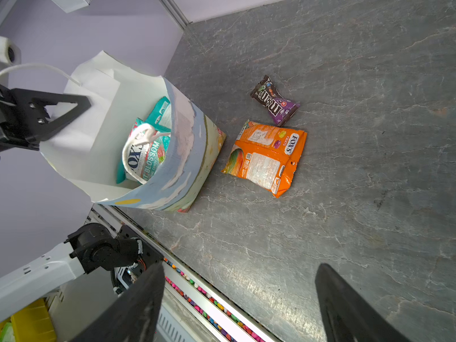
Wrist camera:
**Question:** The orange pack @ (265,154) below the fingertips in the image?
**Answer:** no

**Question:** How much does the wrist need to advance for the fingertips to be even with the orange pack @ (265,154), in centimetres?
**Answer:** 29.1 centimetres

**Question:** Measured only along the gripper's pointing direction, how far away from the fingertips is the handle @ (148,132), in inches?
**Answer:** 10.6 inches

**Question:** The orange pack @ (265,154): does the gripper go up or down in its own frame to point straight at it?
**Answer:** down

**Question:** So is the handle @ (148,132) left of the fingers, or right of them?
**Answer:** left

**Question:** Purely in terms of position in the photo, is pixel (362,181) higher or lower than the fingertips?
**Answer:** higher

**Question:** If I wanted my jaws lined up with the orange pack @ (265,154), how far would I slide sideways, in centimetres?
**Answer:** right: 5.1 centimetres

